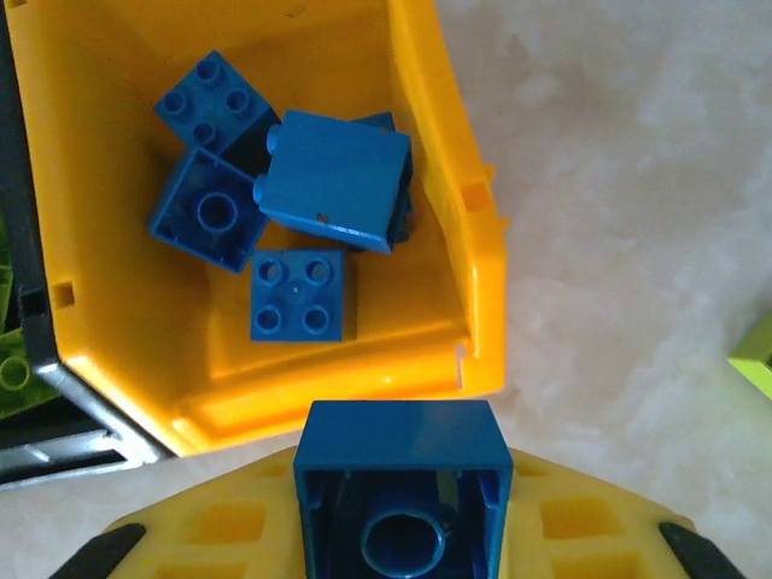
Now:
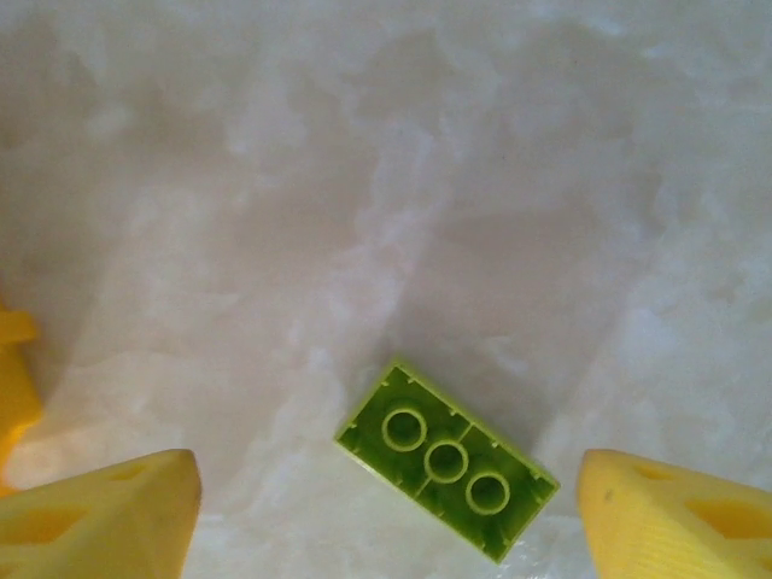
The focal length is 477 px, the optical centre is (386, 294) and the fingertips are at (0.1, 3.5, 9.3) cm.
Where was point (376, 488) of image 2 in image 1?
[746, 423]
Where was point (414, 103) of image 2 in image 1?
out of view
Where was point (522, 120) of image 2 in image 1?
out of view
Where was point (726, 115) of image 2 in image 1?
out of view
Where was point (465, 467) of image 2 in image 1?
out of view
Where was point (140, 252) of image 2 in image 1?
[552, 196]
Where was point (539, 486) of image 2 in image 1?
out of view
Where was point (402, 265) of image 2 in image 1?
out of view
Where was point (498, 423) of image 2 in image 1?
out of view
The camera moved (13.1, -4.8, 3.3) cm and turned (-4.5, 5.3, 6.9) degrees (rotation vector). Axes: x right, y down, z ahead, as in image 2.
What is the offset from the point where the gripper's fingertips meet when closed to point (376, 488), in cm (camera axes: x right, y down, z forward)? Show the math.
In image 1: (746, 423)
Lens distortion: small
With the camera's turn undone = (746, 423) rotated by (4.5, -5.3, -6.9) degrees = (686, 339)
Parallax in x = 686 − 376 = 310 px
Pixels from centre = 686 − 386 = 300 px
Depth = (focal length × move right − pixels from centre × move ahead) ÷ parallax = (477 × 13.1 − 300 × 3.3) ÷ 310 = (6248.7 − 990) ÷ 310 = 5258.7 ÷ 310 = 17.0 cm
Right of the camera = (x − centre x) × depth ÷ focal length = (376 − 386) × 17.0 ÷ 477 = -0.4 cm
Down from the camera = (y − centre y) × depth ÷ focal length = (488 − 294) × 17.0 ÷ 477 = 6.9 cm
Offset = (right, down, depth) − fingertips = (-0.4, 6.9, 17.0) − (0.1, 3.5, 9.3) = (-0.5, 3.4, 7.7) cm
Would the fingertips close on that exact spot? no
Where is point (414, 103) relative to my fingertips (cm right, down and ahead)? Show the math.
In image 1: out of view, so can't triangulate
Estimated depth ≈ 16.4 cm
Right of the camera = (x − centre x) × depth ÷ focal length = (414 − 386) × 16.4 ÷ 477 = 1.0 cm
Down from the camera = (y − centre y) × depth ÷ focal length = (103 − 294) × 16.4 ÷ 477 = -6.6 cm
Offset = (right, down, depth) − fingertips = (1.0, -6.6, 16.4) − (0.1, 3.5, 9.3) = (0.9, -10.1, 7.1) cm
Would the fingertips close on that exact spot? no
